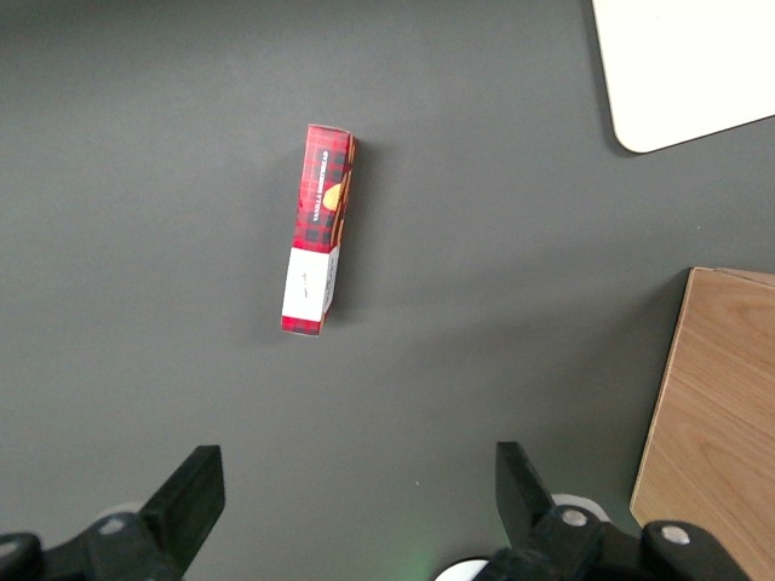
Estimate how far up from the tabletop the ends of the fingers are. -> Roughly 42.5 cm
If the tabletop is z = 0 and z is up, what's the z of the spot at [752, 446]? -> Roughly 16.3 cm
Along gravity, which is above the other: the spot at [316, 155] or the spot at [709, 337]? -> The spot at [316, 155]
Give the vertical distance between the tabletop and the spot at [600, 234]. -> Roughly 0.0 cm
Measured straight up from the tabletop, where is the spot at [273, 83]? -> Roughly 0.0 cm
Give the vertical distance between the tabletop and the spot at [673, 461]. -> Roughly 6.8 cm
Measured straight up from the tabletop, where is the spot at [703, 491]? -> Roughly 12.3 cm
